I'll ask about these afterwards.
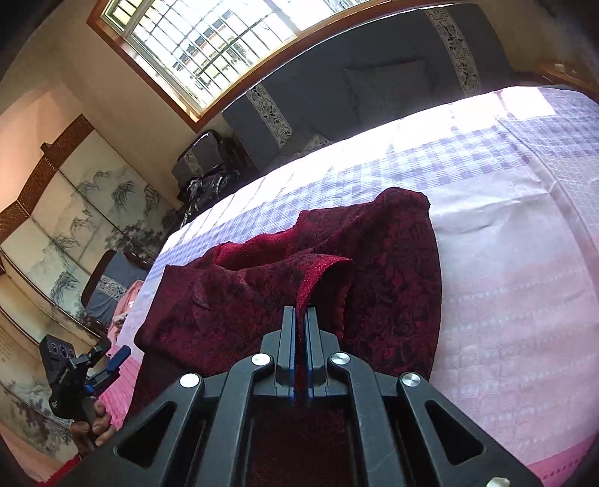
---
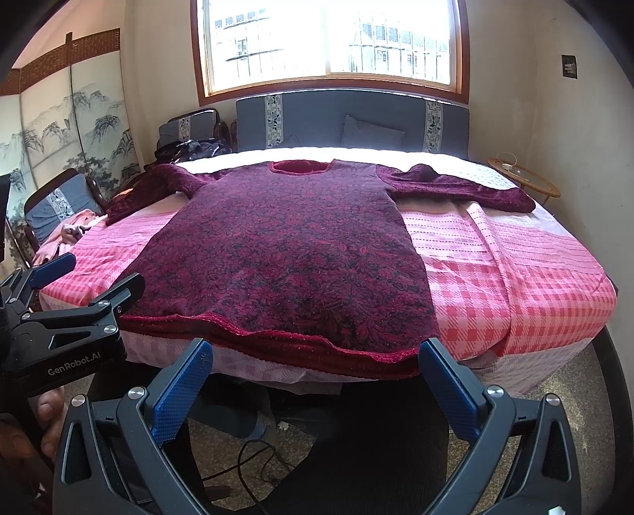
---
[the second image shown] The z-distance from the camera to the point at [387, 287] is 0.23m.
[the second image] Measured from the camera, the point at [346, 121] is 1.24m away.
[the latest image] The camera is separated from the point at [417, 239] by 0.33m.
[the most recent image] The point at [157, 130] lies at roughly 1.50m from the camera.
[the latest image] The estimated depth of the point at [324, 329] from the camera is 0.22m.
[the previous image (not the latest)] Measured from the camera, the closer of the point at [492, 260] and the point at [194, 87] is the point at [492, 260].
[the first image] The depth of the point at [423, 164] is 0.22m.
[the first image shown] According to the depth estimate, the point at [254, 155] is 1.27m from the camera.
